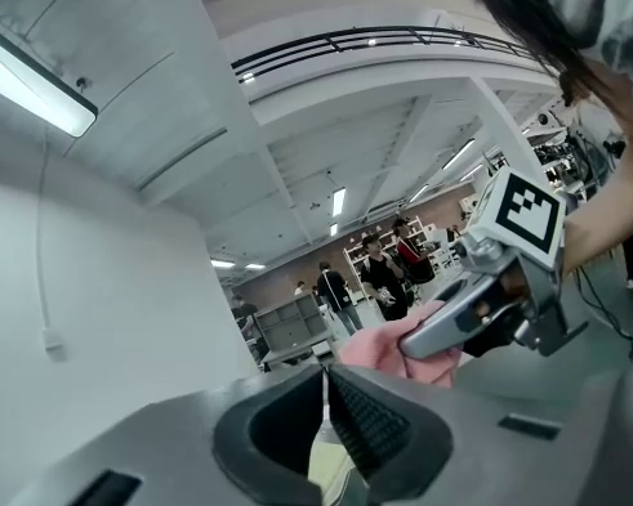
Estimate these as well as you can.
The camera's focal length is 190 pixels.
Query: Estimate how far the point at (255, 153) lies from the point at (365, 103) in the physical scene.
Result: 4.1 ft
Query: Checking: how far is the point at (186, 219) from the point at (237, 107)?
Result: 5.5 ft
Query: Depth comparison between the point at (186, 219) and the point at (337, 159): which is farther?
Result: the point at (337, 159)
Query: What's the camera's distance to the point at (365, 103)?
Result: 5.0 ft
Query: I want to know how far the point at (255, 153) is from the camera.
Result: 6.6 ft
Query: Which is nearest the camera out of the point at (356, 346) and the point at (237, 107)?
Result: the point at (356, 346)
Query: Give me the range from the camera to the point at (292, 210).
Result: 11.1 ft
